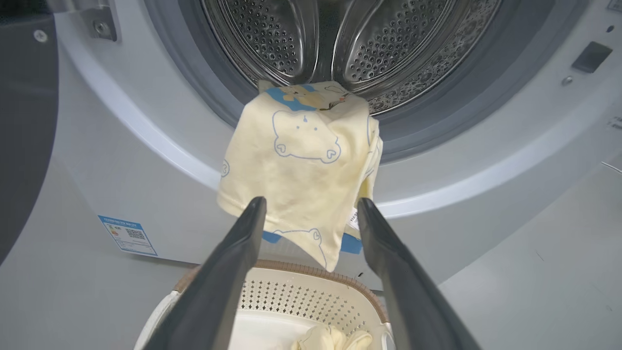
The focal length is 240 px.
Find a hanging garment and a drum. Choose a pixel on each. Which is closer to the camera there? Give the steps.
Hanging garment: pixel (301, 160), depth ≈ 22.4 cm
Drum: pixel (339, 39), depth ≈ 51.4 cm
Depths: 22.4 < 51.4
Answer: hanging garment
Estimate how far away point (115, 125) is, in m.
0.23
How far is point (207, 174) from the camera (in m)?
0.25
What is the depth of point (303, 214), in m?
0.23
